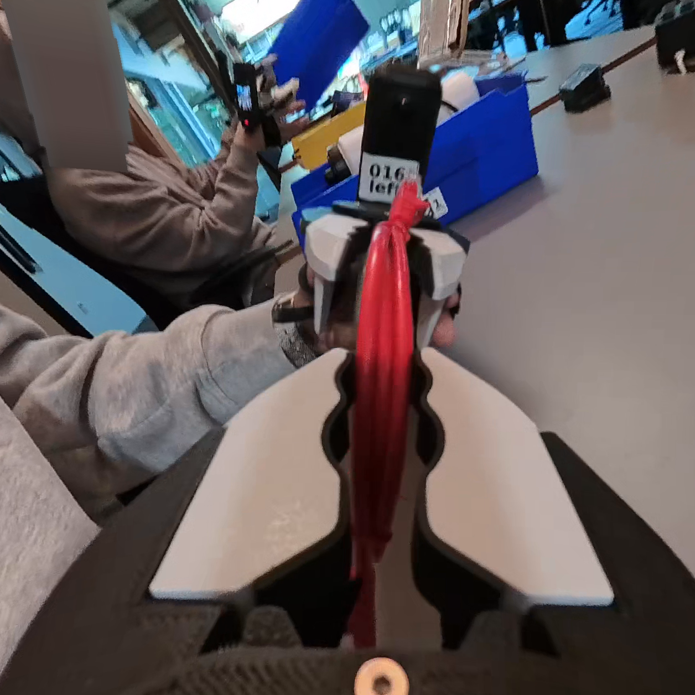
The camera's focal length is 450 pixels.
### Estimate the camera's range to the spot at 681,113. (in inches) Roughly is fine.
18 in

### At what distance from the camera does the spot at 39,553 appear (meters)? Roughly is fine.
0.28 m

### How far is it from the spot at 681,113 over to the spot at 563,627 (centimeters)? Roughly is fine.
57 cm

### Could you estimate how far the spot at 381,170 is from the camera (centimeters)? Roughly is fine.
31 cm

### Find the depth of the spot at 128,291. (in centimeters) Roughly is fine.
113 cm

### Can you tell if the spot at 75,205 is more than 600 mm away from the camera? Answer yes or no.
Yes

